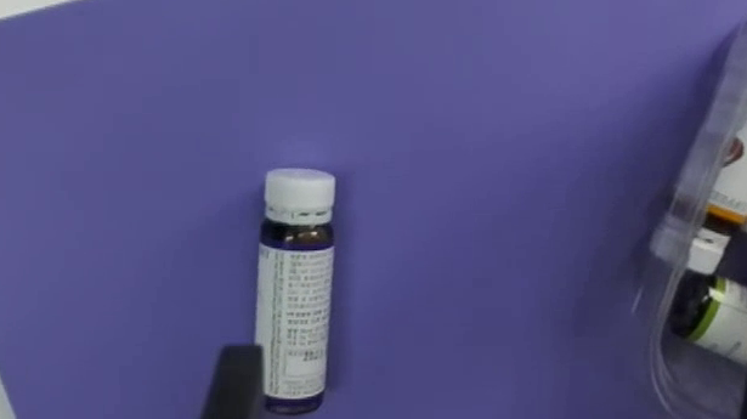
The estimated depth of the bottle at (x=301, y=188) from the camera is 274 mm.
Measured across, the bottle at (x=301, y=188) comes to 24 mm.
